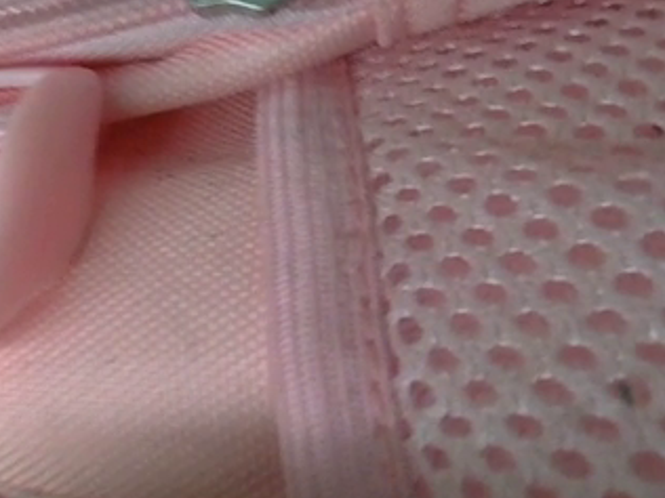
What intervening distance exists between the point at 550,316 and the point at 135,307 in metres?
0.041

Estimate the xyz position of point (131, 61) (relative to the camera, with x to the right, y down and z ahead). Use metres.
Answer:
(-0.024, -0.022, 0.099)

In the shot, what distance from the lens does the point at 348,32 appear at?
0.306ft

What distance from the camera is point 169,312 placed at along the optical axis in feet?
0.275

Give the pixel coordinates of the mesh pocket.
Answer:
(636, 282)

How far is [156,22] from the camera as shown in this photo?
0.310 feet

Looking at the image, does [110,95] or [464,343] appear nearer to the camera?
[464,343]

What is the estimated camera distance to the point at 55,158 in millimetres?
88

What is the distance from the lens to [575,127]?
0.282ft

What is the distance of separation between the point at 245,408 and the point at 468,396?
22 mm

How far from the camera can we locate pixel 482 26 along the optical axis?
0.313 ft

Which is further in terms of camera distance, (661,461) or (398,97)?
(398,97)

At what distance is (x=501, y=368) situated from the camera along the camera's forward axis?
7.2 centimetres

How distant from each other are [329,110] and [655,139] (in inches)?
1.28

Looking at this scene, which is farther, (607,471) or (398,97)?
(398,97)

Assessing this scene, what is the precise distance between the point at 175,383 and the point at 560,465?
0.121 ft

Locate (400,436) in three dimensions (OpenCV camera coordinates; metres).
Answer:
(0.006, 0.016, 0.072)

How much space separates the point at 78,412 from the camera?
0.083m
